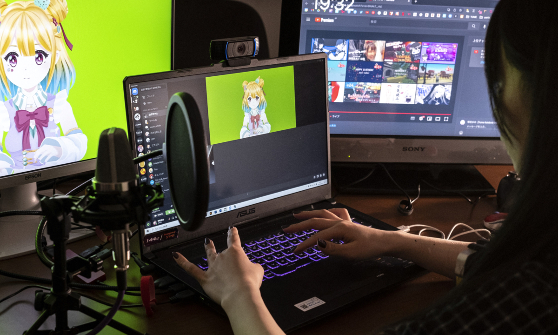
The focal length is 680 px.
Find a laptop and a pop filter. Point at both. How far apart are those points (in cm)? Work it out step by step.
Laptop: at (257, 181), depth ≈ 117.5 cm
Pop filter: at (186, 161), depth ≈ 75.2 cm
Gap across the image ≈ 7.2 cm
Depth gap = 117.5 − 75.2 = 42.3 cm
Total distance = √(gap across the image² + depth gap²) = √(7.2² + 42.3²) = 42.9 cm
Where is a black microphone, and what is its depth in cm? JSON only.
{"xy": [114, 189], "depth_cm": 77.1}
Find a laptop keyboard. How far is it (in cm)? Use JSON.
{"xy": [280, 253], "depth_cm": 108.1}
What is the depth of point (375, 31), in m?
1.357
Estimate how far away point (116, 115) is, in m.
1.171
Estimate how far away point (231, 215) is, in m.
1.151
